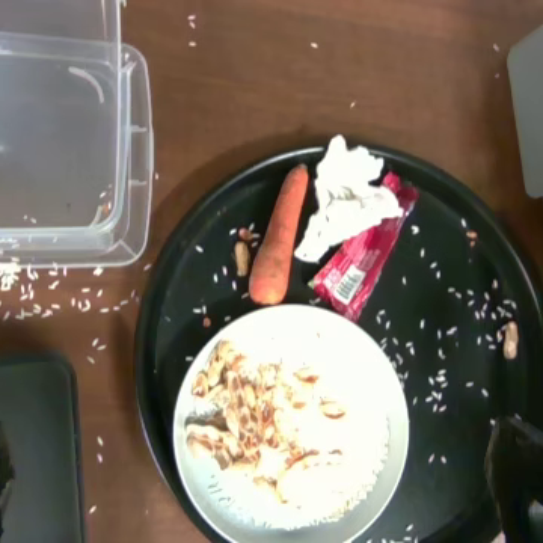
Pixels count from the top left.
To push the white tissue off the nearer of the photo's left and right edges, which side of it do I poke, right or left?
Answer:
left
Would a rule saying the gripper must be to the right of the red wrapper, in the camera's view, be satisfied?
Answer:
no
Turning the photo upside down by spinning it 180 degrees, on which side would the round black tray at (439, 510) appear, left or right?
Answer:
left
